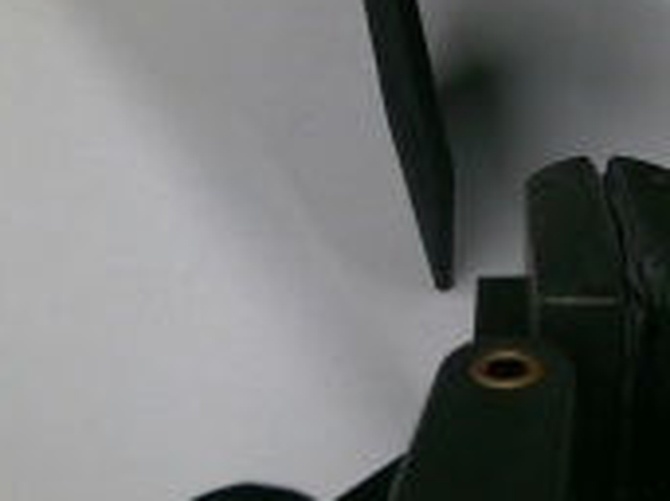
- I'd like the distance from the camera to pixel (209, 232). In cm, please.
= 20.2
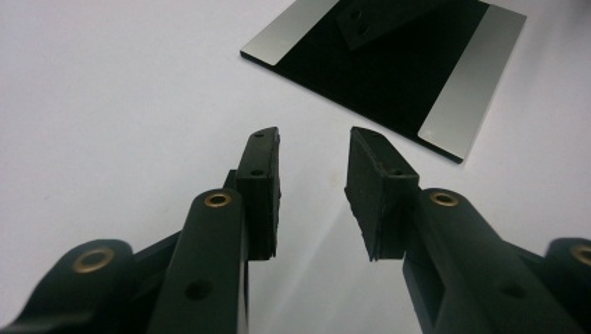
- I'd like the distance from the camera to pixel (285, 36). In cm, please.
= 22.4
